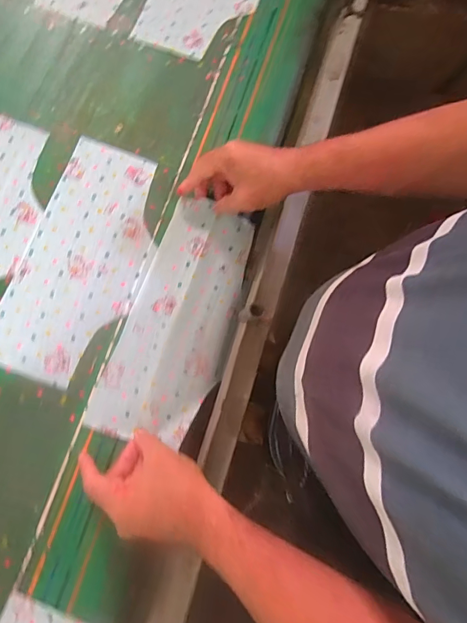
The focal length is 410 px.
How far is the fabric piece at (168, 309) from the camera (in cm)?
53.5
